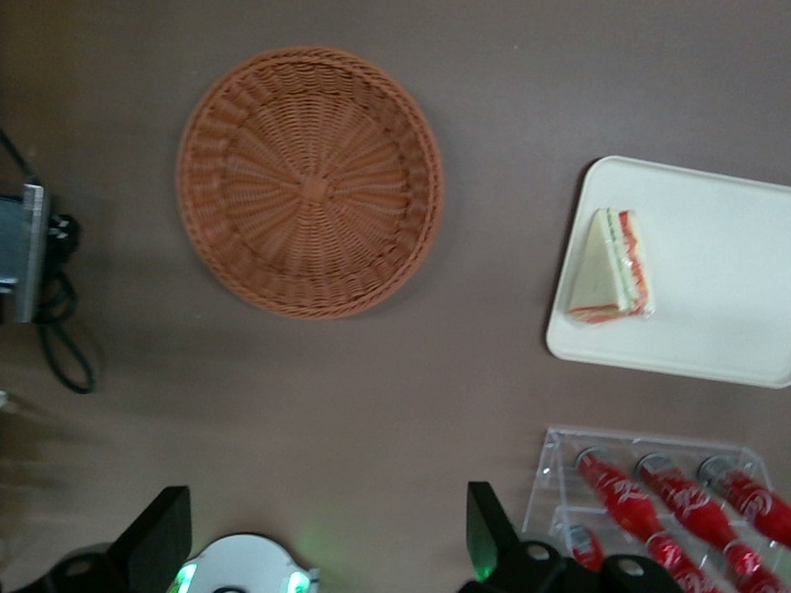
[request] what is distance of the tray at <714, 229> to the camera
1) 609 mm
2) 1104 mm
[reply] 1
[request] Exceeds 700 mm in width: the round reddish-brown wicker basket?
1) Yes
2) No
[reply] 2
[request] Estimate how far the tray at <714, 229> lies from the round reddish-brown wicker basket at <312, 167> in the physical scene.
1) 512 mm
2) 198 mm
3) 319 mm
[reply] 1
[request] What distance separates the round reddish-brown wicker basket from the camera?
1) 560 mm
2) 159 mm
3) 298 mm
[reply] 1
